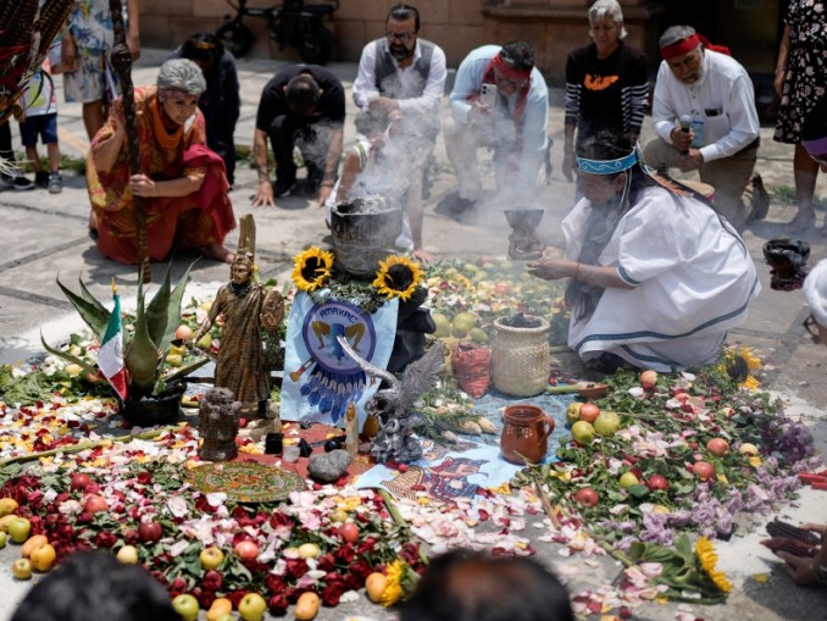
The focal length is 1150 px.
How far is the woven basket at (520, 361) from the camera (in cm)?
502.0
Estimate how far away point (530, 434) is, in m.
4.426
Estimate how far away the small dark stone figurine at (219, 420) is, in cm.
450.0
